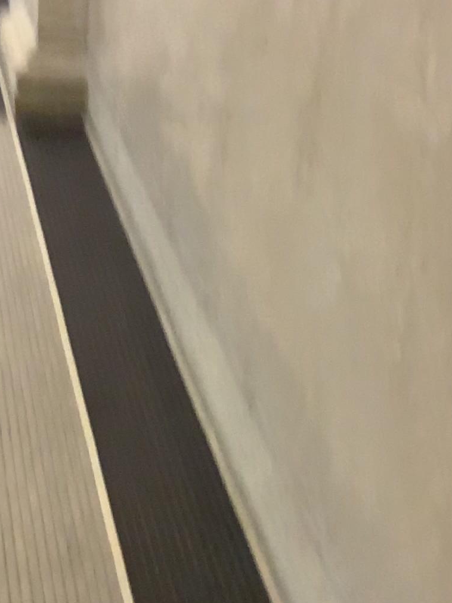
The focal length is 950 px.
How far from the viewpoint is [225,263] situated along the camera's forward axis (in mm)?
2018

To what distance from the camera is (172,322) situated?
2.48 m

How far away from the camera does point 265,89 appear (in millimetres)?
1755

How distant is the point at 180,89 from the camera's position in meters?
2.30

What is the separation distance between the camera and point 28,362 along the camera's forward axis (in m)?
2.36

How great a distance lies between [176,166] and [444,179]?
1.26 m

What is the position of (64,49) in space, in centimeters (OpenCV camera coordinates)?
(-61, -95, 356)

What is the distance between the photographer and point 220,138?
6.61 ft

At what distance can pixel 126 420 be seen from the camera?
2216 mm

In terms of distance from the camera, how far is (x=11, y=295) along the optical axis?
2.61 metres

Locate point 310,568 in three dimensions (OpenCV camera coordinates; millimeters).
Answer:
(146, 463, 1649)

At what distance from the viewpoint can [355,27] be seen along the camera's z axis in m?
1.39

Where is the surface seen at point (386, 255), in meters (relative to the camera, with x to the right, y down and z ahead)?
(0.22, -0.06, 1.33)

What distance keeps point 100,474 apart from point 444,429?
104 centimetres

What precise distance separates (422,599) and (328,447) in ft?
1.09
